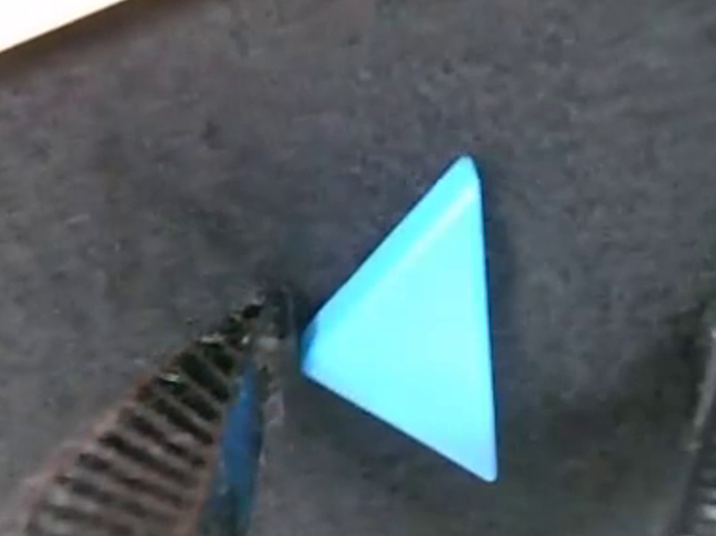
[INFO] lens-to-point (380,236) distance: 4.3 in
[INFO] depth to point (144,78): 4.0 in
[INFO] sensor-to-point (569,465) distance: 5.0 in
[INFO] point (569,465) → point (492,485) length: 0.5 in
